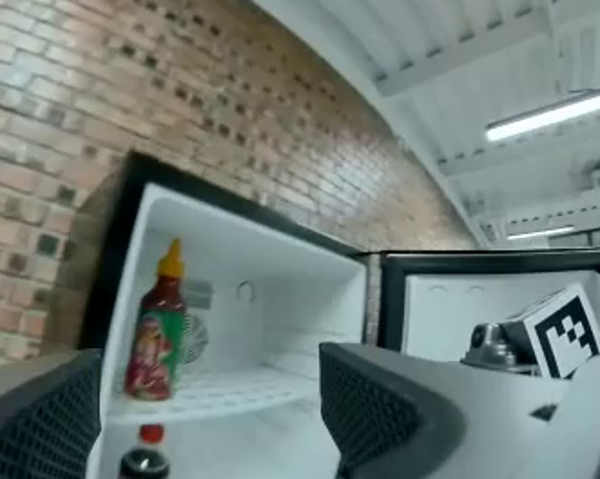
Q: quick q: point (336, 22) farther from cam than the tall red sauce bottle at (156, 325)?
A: Yes
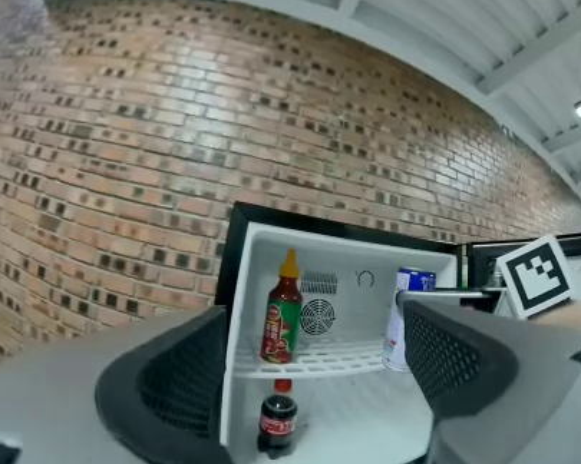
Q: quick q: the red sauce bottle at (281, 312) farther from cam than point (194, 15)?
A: No
